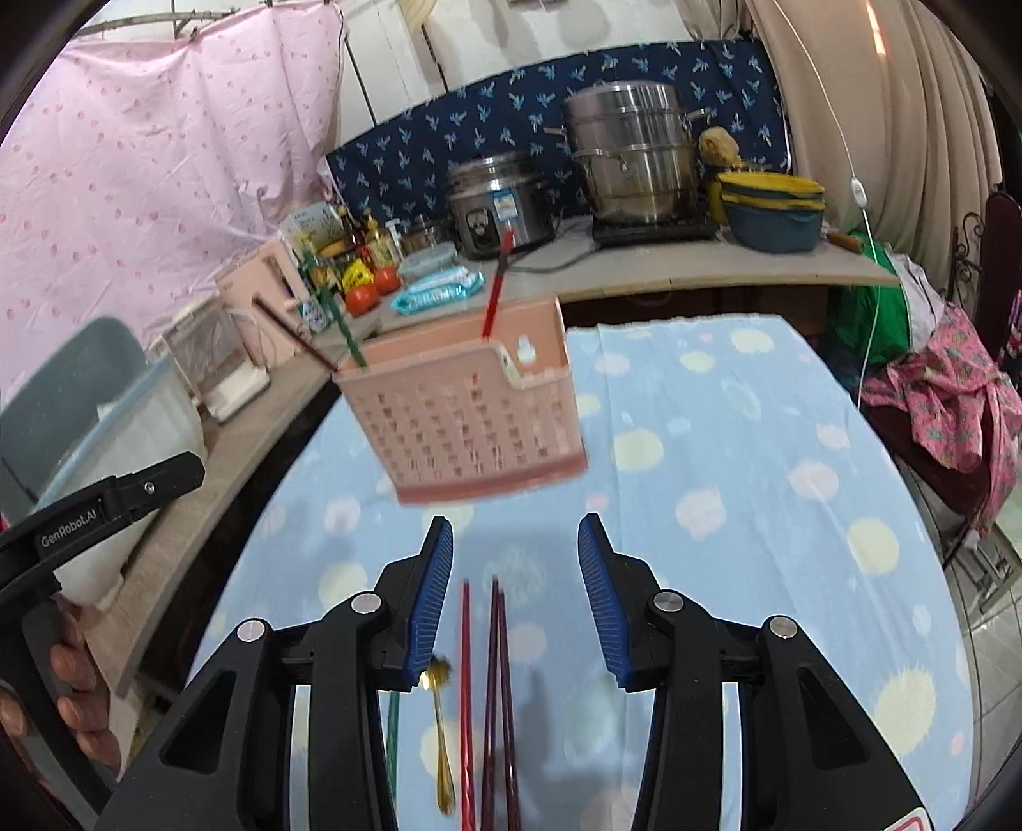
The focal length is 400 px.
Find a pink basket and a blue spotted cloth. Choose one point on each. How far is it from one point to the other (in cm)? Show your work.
Pink basket: at (452, 428), depth: about 31.6 cm
Blue spotted cloth: at (736, 468), depth: about 30.4 cm
Gap in the image plane: about 24.4 cm
Depth gap = 31.6 - 30.4 = 1.2 cm
Distance = sqrt(gap in the image plane^2 + depth gap^2) = sqrt(24.4^2 + 1.2^2) = 24.4 cm
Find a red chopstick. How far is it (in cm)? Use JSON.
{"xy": [466, 604], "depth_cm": 27.8}
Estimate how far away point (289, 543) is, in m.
0.368
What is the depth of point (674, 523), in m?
0.284
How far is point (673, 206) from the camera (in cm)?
70.3
